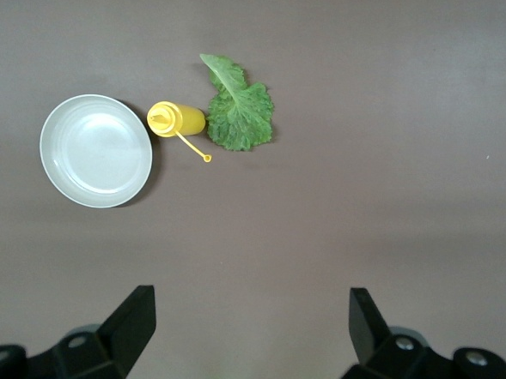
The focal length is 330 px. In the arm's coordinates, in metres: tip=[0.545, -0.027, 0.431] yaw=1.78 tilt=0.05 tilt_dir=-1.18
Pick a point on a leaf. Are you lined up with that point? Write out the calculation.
Leaf: at (241, 109)
Where the gripper would land: (279, 177)
Error right in the image ≈ -0.059 m
Error up in the image ≈ 0.120 m
Image right, in the arm's axes = (cos(yaw), sin(yaw)) = (cos(1.78), sin(1.78)) = (-0.208, 0.978)
Image up, in the arm's axes = (-sin(yaw), cos(yaw)) = (-0.978, -0.208)
Move = error right × image right + error up × image up = -0.059 × (-0.208, 0.978) + 0.120 × (-0.978, -0.208) = (-0.105, -0.083) m
New position = tip + move = (0.545, -0.027) + (-0.105, -0.083) = (0.440, -0.110) m
Distance to move = √((-0.105)² + (-0.083)²) = 0.134 m
Lined up (within 0.02 m)? 0.134 ≥ 0.02, so no
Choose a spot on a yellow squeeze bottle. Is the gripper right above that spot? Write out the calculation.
Yellow squeeze bottle: at (170, 119)
Where the gripper would land: (279, 177)
Error right in the image ≈ -0.136 m
Error up in the image ≈ 0.099 m
Image right, in the arm's axes = (cos(yaw), sin(yaw)) = (cos(1.78), sin(1.78)) = (-0.208, 0.978)
Image up, in the arm's axes = (-sin(yaw), cos(yaw)) = (-0.978, -0.208)
Move = error right × image right + error up × image up = -0.136 × (-0.208, 0.978) + 0.099 × (-0.978, -0.208) = (-0.069, -0.154) m
New position = tip + move = (0.545, -0.027) + (-0.069, -0.154) = (0.476, -0.181) m
Distance to move = √((-0.069)² + (-0.154)²) = 0.169 m
Lined up (within 0.02 m)? 0.169 ≥ 0.02, so no
